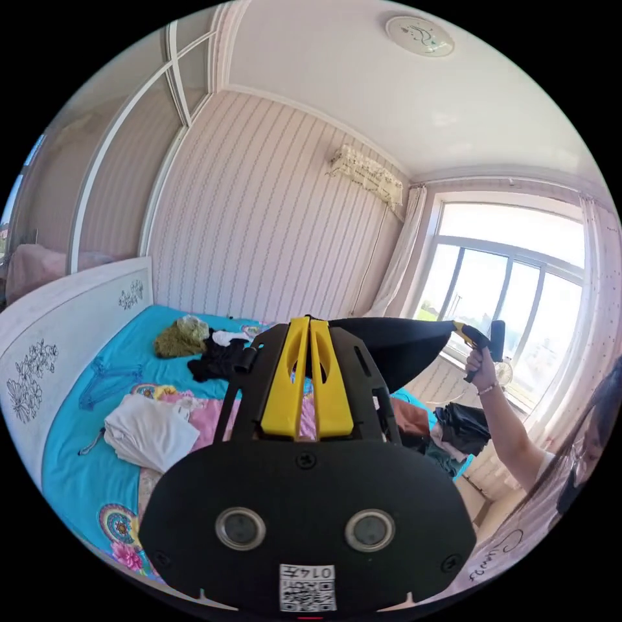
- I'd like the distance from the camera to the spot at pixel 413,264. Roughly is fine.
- It's roughly 192 cm from the lens.
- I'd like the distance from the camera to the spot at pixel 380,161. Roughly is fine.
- It's roughly 154 cm from the lens.
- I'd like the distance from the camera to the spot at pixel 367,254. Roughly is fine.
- It's roughly 194 cm from the lens.
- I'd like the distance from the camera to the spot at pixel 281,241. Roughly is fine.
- It's roughly 153 cm from the lens.
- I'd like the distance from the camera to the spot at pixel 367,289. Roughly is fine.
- It's roughly 214 cm from the lens.
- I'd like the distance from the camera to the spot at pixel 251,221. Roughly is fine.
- It's roughly 136 cm from the lens.
